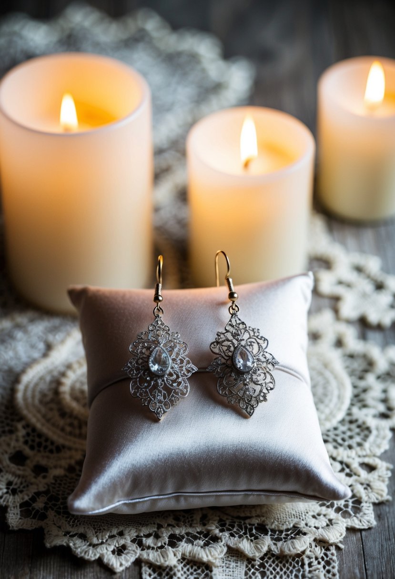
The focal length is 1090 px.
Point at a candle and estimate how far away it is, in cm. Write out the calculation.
Position in the image: (249, 193)
Edges: (247, 282), (250, 106)
Apparent size = √((250 − 247)² + (282 − 106)²) = 176 px
Physical size ≈ 6.8 cm
Distance from the camera = focal length × physical size / apparent size = 1090 × 6.8 / 176 = 42.1 cm
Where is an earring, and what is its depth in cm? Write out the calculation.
Position in the image: (241, 357)
Edges: (220, 249), (251, 415)
Apparent size = √((251 − 220)² + (415 − 249)²) = 169 px
Physical size ≈ 5.4 cm
Distance from the camera = focal length × physical size / apparent size = 1090 × 5.4 / 169 = 34.8 cm
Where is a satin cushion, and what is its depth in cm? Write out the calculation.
Position in the image: (202, 417)
Edges: (88, 396), (318, 422)
Apparent size = √((318 − 88)² + (422 − 396)²) = 231 px
Physical size ≈ 7.4 cm
Distance from the camera = focal length × physical size / apparent size = 1090 × 7.4 / 231 = 34.9 cm
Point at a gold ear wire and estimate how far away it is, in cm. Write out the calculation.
Position in the image: (228, 281)
Edges: (218, 249), (236, 313)
Apparent size = √((236 − 218)² + (313 − 249)²) = 66 px
Physical size ≈ 2.2 cm
Distance from the camera = focal length × physical size / apparent size = 1090 × 2.2 / 66 = 36.3 cm
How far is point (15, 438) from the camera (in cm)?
38.4
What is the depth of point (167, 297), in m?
0.366
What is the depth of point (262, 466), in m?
0.341
